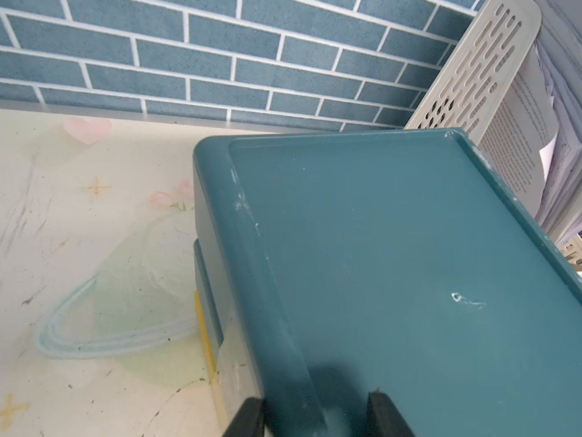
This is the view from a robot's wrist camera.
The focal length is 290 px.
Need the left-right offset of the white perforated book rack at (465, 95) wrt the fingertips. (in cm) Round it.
Estimate: 19 cm to the right.
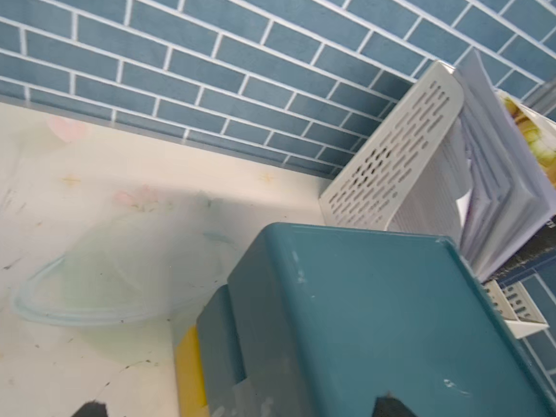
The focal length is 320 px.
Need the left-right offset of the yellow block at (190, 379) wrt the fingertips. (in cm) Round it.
Estimate: 5 cm to the left.
